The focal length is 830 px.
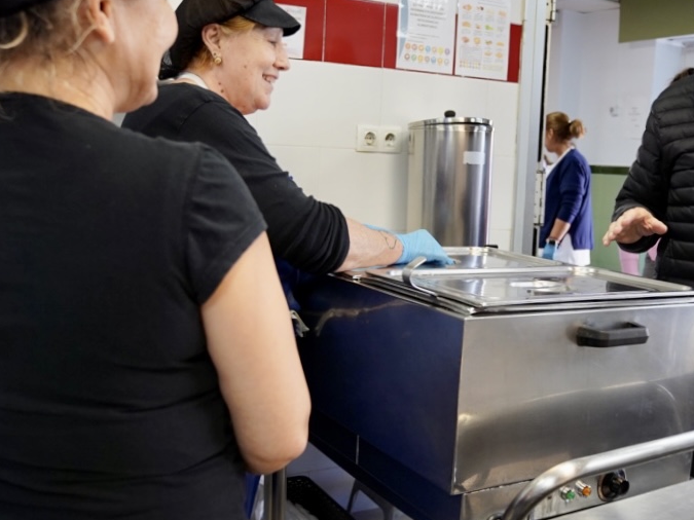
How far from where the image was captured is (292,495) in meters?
2.54

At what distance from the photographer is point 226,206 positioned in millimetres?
759

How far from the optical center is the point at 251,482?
5.67ft

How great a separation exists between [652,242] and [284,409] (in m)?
1.44

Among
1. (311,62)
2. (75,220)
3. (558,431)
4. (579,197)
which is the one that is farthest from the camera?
(579,197)

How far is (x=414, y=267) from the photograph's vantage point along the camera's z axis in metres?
1.70

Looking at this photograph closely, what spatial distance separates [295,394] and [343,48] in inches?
79.0

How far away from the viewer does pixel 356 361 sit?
1614 millimetres

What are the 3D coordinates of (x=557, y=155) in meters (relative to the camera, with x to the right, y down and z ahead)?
(1.39, -0.69, 5.31)

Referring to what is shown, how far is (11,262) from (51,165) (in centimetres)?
9

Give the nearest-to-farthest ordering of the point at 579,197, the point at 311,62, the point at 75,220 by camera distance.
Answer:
the point at 75,220
the point at 311,62
the point at 579,197

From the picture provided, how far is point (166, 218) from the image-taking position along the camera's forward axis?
2.42 feet

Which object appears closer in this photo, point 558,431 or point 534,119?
point 558,431

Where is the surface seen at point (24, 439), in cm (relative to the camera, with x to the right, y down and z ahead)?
(-28, 16, 80)

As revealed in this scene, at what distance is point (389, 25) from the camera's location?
2.74 metres

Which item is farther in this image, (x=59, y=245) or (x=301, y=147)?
(x=301, y=147)

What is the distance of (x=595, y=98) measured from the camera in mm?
7137

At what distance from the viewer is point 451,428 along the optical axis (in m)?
1.28

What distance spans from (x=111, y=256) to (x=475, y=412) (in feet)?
2.31

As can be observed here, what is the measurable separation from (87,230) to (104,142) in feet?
0.25

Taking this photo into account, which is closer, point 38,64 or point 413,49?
point 38,64

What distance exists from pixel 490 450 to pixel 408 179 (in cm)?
159

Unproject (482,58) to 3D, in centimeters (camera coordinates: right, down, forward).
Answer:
(48, -72, 291)
